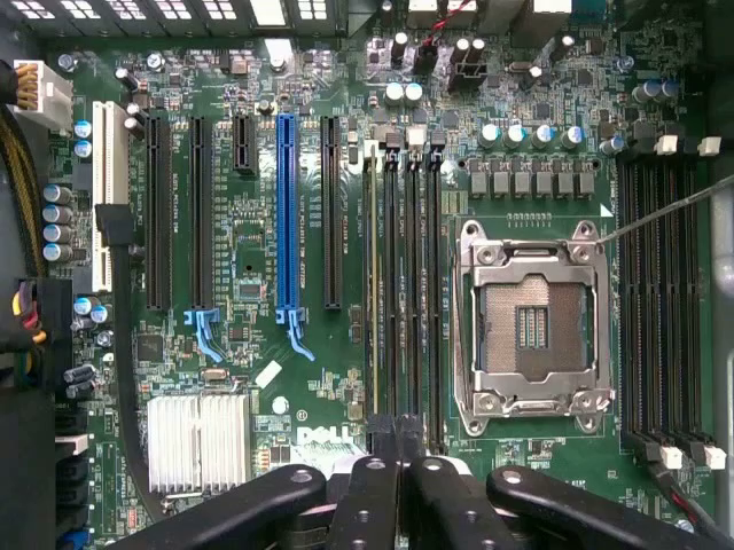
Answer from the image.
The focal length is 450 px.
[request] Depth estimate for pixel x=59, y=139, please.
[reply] 21 cm
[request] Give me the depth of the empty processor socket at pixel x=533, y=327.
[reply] 22 cm
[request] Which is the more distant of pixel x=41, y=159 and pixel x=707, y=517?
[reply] pixel x=41, y=159
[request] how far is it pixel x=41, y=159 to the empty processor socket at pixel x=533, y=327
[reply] 25 cm
